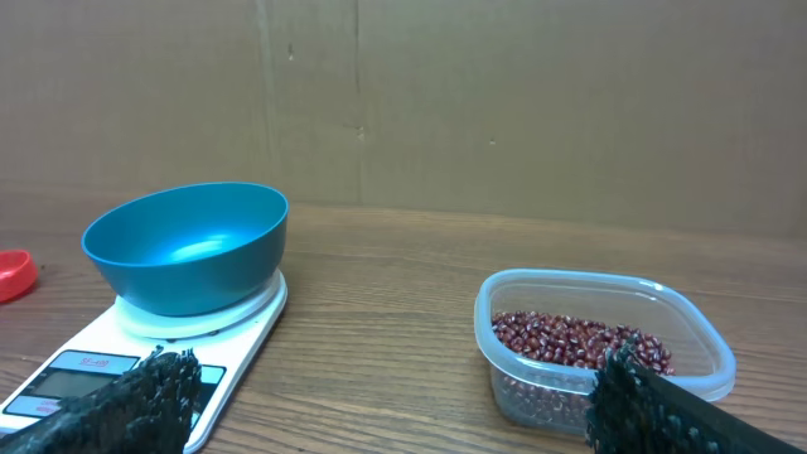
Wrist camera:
Measured sideways from the fingers, the position of the scale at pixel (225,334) is 14.7cm to the left.
Straight-line range from the fingertips to the bowl at pixel (208,260): 25.3cm.
Ignoring sideways offset, the scale is ahead of the fingertips along the gripper's axis by 19.8cm.
